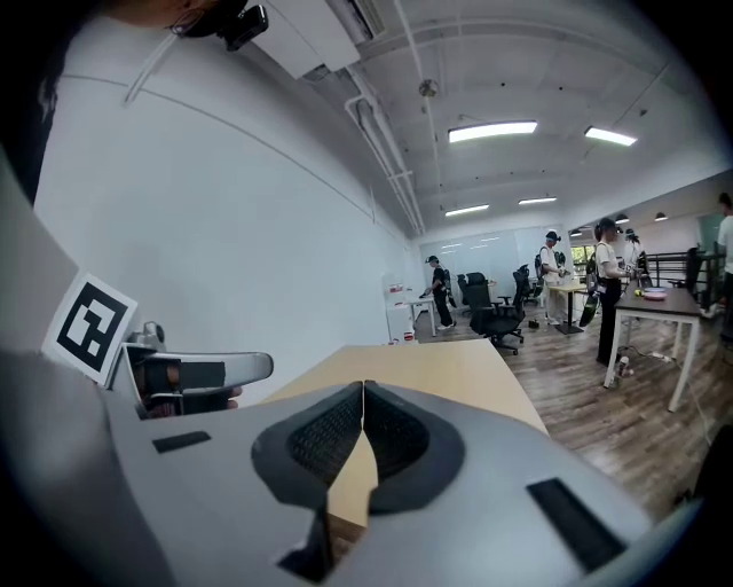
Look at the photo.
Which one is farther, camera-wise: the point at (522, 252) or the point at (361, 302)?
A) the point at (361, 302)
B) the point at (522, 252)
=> B
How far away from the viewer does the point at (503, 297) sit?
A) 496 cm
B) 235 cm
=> B
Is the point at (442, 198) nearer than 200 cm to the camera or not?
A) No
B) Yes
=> A
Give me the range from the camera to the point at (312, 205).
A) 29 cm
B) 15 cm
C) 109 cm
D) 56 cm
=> C
